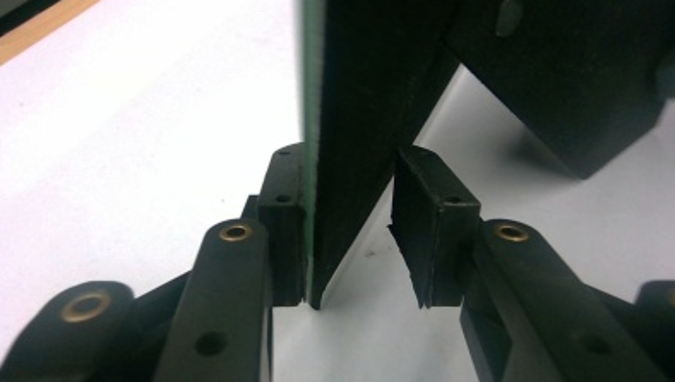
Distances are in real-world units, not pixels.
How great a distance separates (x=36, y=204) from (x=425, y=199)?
19.7cm

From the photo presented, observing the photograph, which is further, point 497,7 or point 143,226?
point 143,226

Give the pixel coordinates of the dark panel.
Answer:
(369, 89)

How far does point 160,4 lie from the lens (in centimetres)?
28.5

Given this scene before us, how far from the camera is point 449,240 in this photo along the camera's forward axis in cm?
8.2

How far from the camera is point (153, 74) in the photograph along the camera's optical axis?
0.765ft

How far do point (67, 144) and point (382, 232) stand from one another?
18.4 cm

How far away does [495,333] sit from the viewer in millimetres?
73

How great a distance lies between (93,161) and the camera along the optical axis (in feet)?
0.640

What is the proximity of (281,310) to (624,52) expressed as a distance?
0.142 metres

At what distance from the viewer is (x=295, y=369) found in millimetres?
127

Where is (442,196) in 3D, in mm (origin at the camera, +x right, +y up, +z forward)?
(23, -1, 83)

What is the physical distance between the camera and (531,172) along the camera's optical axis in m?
0.162

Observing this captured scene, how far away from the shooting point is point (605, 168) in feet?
0.522

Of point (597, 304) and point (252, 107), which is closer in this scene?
point (597, 304)

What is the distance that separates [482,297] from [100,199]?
18.0 cm

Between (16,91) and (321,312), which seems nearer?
(321,312)

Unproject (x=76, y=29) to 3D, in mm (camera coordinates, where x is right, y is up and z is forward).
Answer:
(-199, 123, 277)
